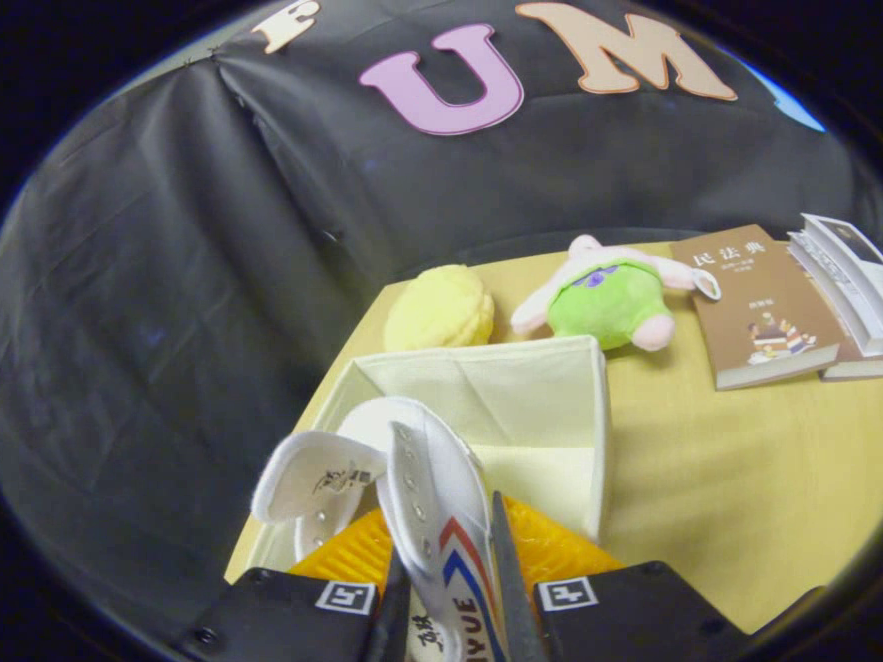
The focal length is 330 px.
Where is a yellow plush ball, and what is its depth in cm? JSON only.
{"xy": [439, 309], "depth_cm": 40.7}
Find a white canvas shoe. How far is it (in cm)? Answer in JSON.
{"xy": [431, 500], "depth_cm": 12.6}
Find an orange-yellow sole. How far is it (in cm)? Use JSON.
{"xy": [551, 550], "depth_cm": 9.4}
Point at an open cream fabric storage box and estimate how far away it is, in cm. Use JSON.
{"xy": [546, 396], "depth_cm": 22.7}
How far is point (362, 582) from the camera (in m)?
0.08
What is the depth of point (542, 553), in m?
0.09
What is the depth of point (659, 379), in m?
0.32
